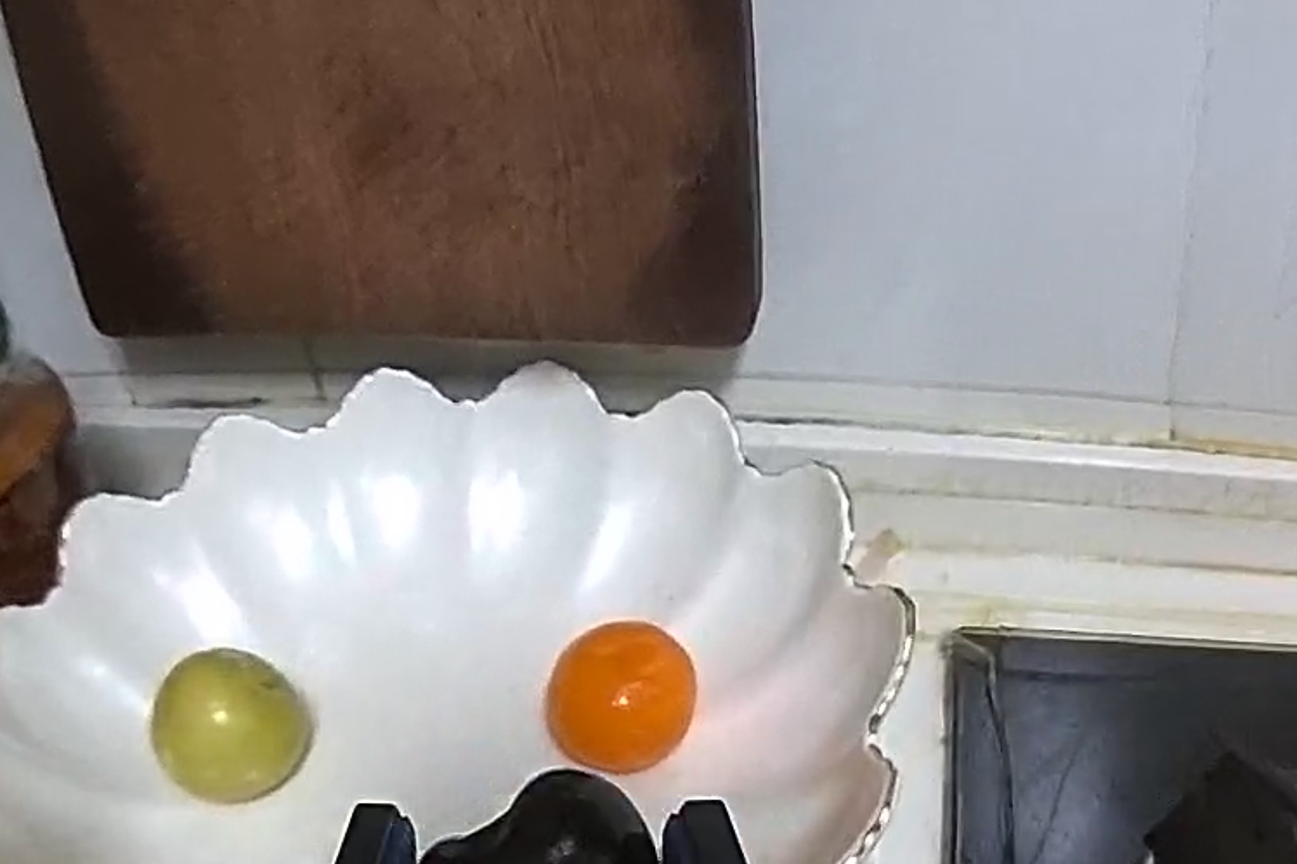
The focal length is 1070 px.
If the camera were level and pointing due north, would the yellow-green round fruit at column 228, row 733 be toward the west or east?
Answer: West
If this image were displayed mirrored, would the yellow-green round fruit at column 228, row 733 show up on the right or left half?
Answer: Right
